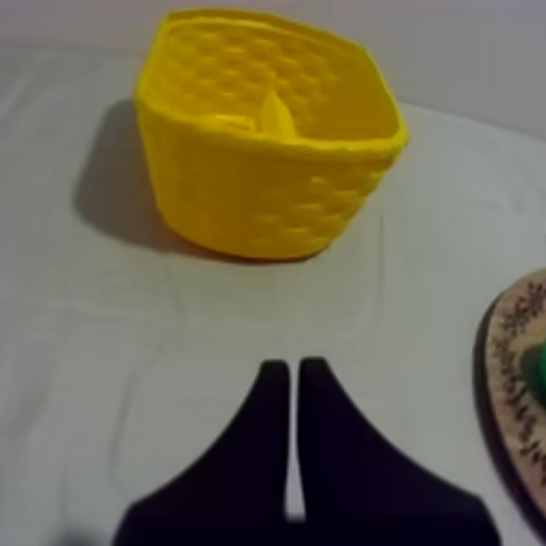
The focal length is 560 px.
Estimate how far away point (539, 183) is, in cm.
63.9
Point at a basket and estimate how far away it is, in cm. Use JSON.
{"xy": [263, 159], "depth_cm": 34.7}
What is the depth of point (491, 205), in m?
0.571
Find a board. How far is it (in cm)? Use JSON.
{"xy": [510, 379], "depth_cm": 37.8}
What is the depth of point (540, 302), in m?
0.443
